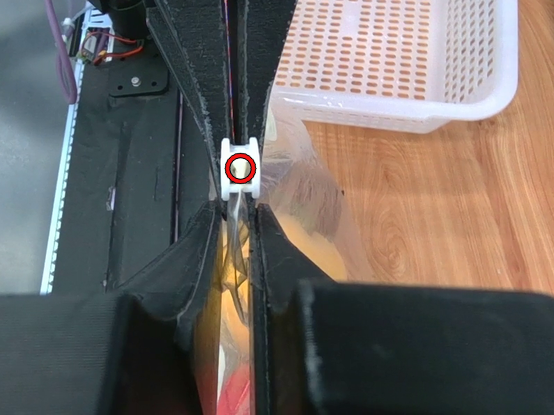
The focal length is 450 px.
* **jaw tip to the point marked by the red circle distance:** 1.3 inches
